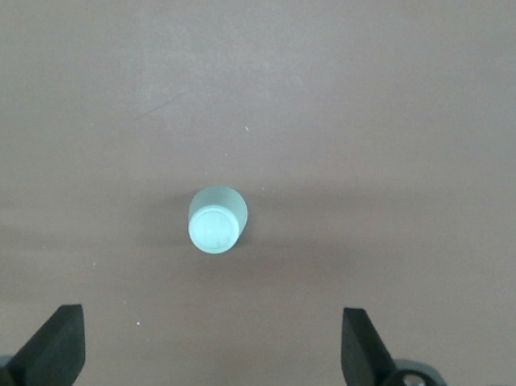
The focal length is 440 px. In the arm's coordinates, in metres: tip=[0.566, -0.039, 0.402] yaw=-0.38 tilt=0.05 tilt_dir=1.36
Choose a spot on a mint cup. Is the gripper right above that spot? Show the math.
Mint cup: at (218, 220)
Spot straight below the gripper: (238, 183)
Offset right in the image: about -0.020 m
Offset up in the image: about -0.030 m
Image right, in the arm's axes = (cos(yaw), sin(yaw)) = (cos(-0.38), sin(-0.38)) = (0.929, -0.371)
Image up, in the arm's axes = (-sin(yaw), cos(yaw)) = (0.371, 0.929)
Move = offset right * image right + offset up * image up = -0.020 * (0.929, -0.371) + (-0.030) * (0.371, 0.929) = (-0.030, -0.020) m
Goal = tip + move = (0.566, -0.039) + (-0.030, -0.020) = (0.536, -0.059) m
Distance to move = sqrt((-0.030)^2 + (-0.020)^2) = 0.036 m
Lined up (within 0.02 m)? 0.036 >= 0.02, so no
